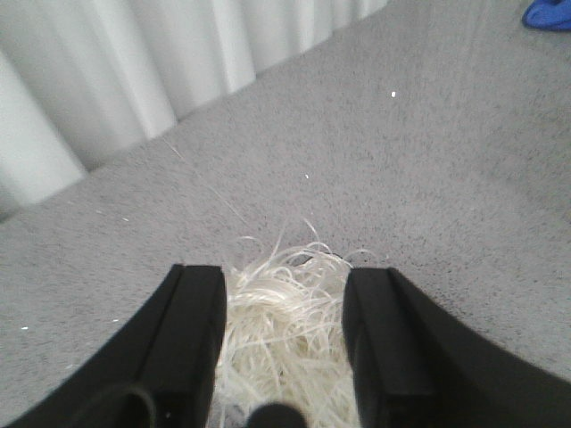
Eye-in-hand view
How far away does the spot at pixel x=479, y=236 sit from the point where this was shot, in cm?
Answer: 43
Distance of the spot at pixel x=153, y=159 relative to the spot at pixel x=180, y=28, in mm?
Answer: 162
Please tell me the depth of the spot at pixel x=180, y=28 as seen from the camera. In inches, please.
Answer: 21
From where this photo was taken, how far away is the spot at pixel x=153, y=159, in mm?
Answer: 551
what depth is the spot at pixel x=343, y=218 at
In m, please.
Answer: 0.46
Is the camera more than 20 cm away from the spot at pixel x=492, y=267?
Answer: Yes.
